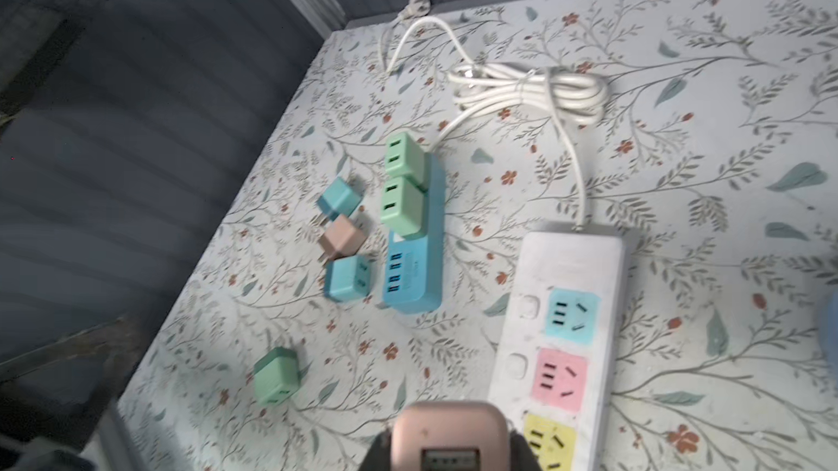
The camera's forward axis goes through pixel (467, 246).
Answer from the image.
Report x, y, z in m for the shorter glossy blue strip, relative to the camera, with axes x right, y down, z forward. -0.038, 0.024, 0.345
